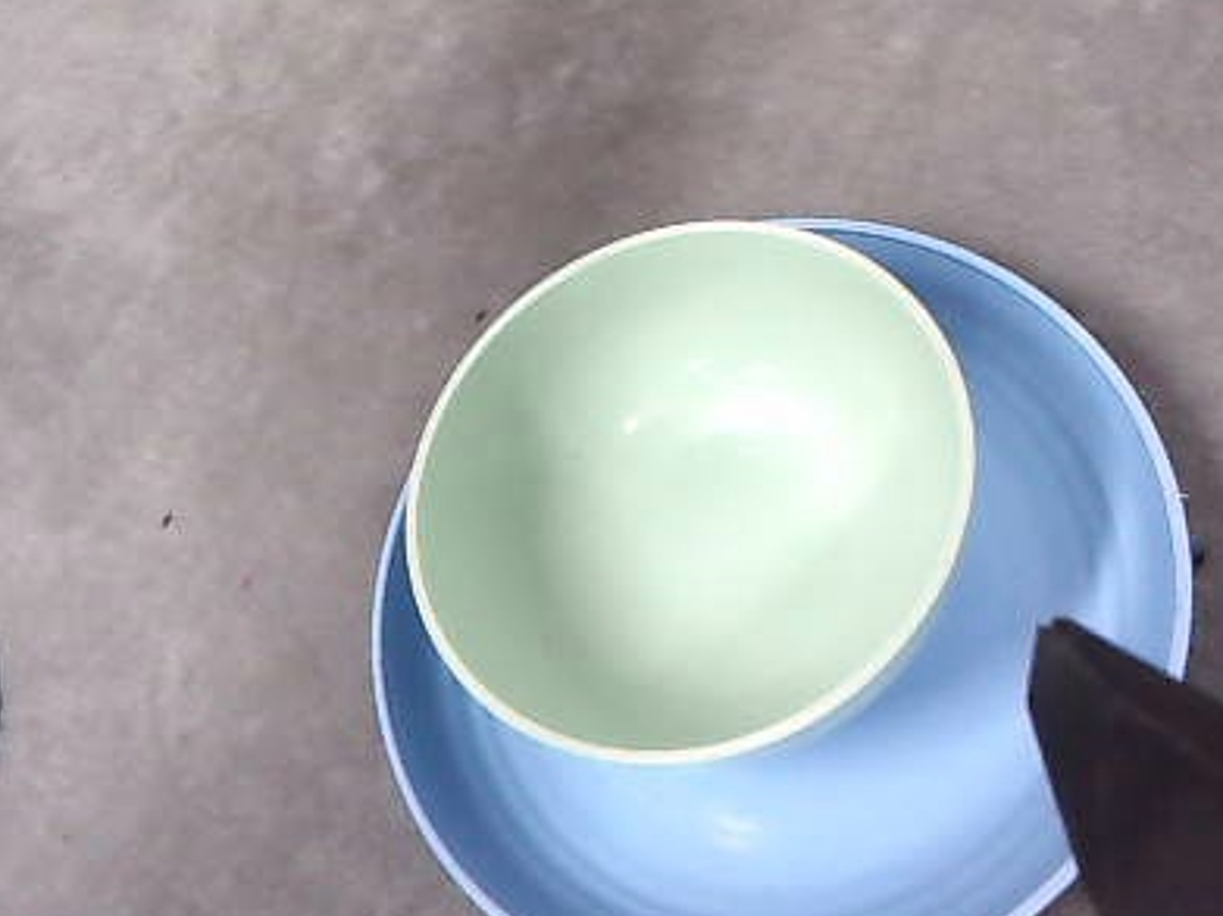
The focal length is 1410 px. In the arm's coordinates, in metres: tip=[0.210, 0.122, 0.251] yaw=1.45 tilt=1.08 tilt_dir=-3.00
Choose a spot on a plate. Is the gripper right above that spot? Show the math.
Plate: at (811, 873)
Going straight down, the gripper lands: below the image
Error right in the image ≈ -0.031 m
Error up in the image ≈ 0.044 m
Image right, in the arm's axes = (cos(yaw), sin(yaw)) = (cos(1.45), sin(1.45)) = (0.121, 0.993)
Image up, in the arm's axes = (-sin(yaw), cos(yaw)) = (-0.993, 0.121)
Move = error right * image right + error up * image up = -0.031 * (0.121, 0.993) + 0.044 * (-0.993, 0.121) = (-0.047, -0.025) m
Goal = tip + move = (0.210, 0.122) + (-0.047, -0.025) = (0.163, 0.097) m
Distance to move = sqrt((-0.047)^2 + (-0.025)^2) = 0.053 m
Lined up (within 0.02 m)? 0.053 >= 0.02, so no
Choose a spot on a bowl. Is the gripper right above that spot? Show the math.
Bowl: at (692, 483)
Going straight down, the gripper lands: below the image
Error right in the image ≈ -0.048 m
Error up in the image ≈ 0.145 m
Image right, in the arm's axes = (cos(yaw), sin(yaw)) = (cos(1.45), sin(1.45)) = (0.121, 0.993)
Image up, in the arm's axes = (-sin(yaw), cos(yaw)) = (-0.993, 0.121)
Move = error right * image right + error up * image up = -0.048 * (0.121, 0.993) + 0.145 * (-0.993, 0.121) = (-0.150, -0.030) m
Goal = tip + move = (0.210, 0.122) + (-0.150, -0.030) = (0.060, 0.092) m
Distance to move = sqrt((-0.150)^2 + (-0.030)^2) = 0.153 m
Lined up (within 0.02 m)? 0.153 >= 0.02, so no
